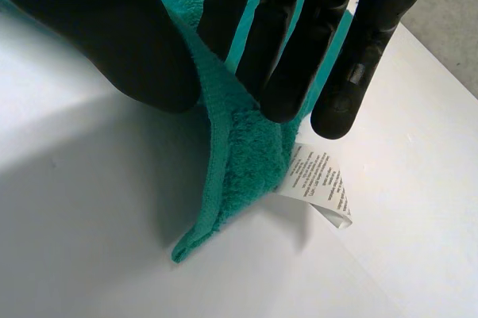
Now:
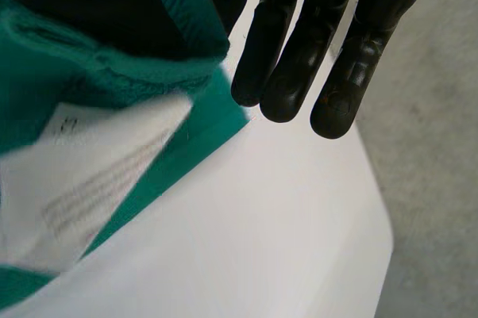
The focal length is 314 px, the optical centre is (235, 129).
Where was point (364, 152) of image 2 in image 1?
[474, 98]
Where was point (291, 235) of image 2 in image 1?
[460, 189]
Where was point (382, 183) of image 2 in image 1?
out of view
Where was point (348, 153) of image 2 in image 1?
[462, 102]
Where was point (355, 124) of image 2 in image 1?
[451, 74]
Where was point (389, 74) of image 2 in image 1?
[470, 11]
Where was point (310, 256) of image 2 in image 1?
out of view
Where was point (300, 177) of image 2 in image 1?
[437, 134]
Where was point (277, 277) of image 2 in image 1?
[471, 231]
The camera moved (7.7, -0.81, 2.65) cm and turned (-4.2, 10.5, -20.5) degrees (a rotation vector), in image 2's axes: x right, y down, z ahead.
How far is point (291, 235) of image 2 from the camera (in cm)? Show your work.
Same point in image 1: (460, 189)
Lens distortion: small
With the camera's turn undone = (460, 189) rotated by (4.2, -10.5, 20.5) degrees = (354, 218)
Disparity in x = 354 - 291 = 63 px
Pixels from centre = 354 - 235 = 119 px
Depth = (focal length · move right - pixels from centre · move ahead) / disparity = (314 · 7.7 - 119 · 2.65) / 63 = (2417.8 - 315.35) / 63 = 2102.45 / 63 = 33.4 cm
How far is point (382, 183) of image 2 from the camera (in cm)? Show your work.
Same point in image 1: out of view, so can't triangulate
Depth by eye ≈ 61.9 cm
